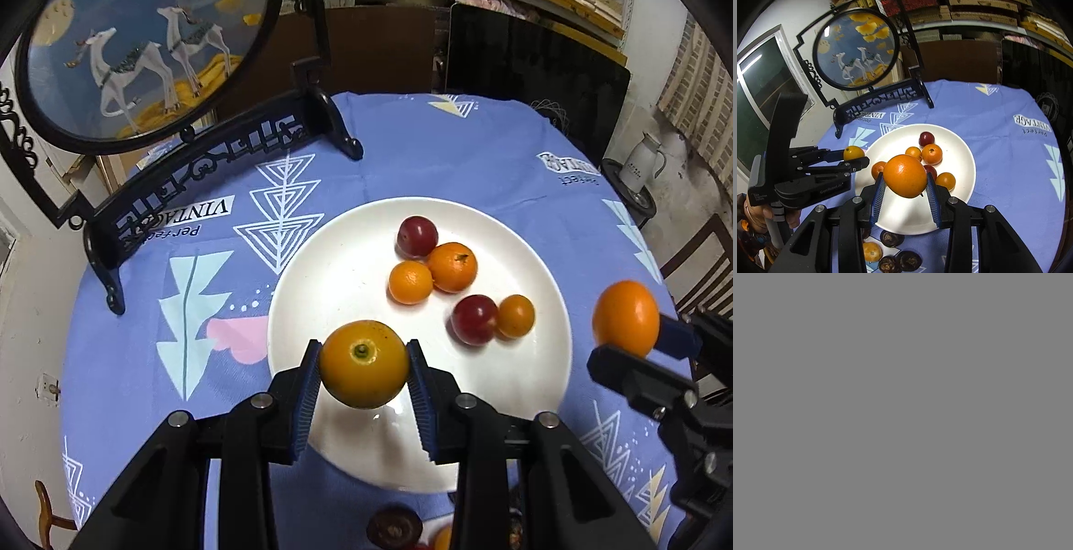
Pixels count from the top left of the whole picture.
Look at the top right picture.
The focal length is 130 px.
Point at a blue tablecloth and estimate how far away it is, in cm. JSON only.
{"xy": [999, 134], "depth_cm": 26.5}
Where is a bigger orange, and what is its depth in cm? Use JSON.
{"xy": [905, 176], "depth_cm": 10.0}
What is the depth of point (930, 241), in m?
0.178
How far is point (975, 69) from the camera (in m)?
0.790
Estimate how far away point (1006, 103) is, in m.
0.323
